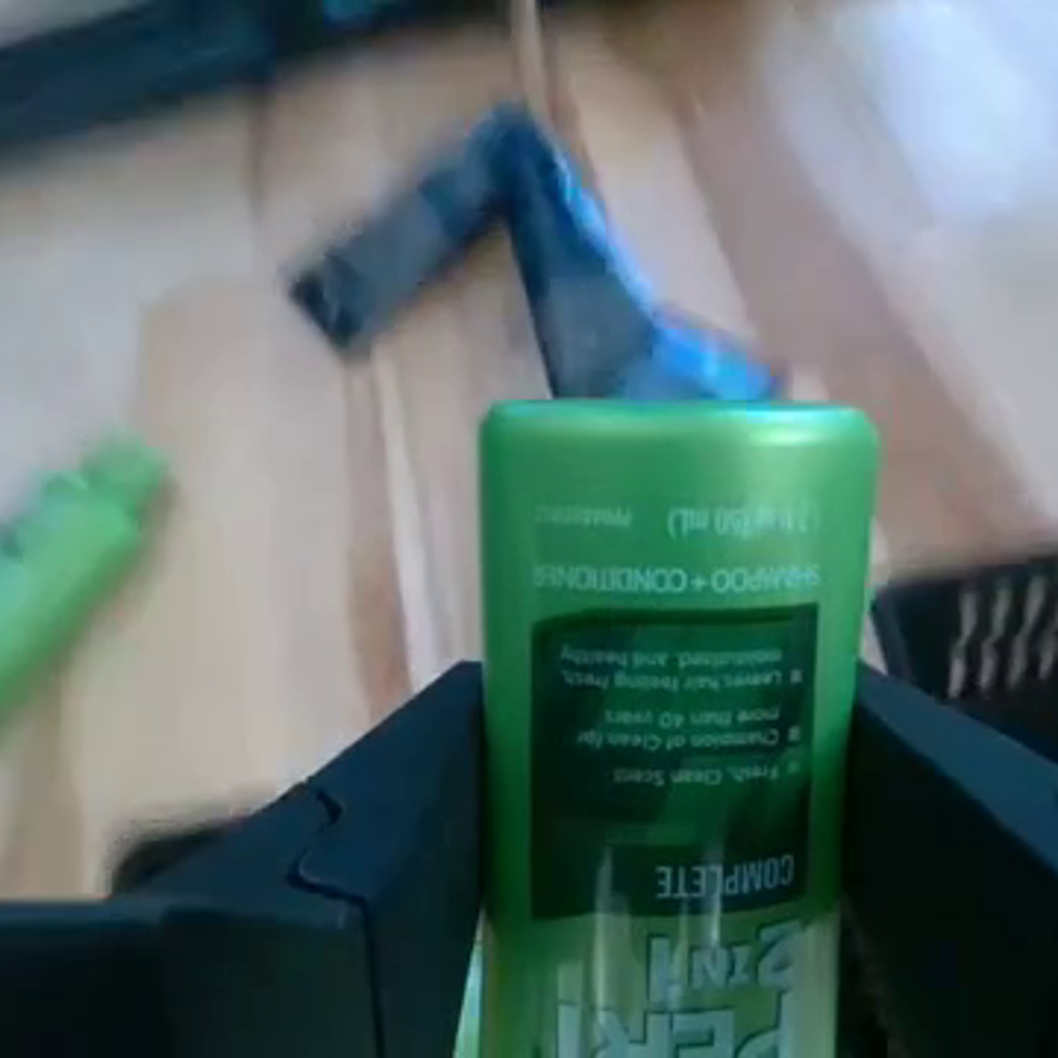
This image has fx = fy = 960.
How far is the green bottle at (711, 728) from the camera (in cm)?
8.8
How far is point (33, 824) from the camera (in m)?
0.254
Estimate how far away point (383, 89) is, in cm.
38.4
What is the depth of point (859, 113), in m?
0.332
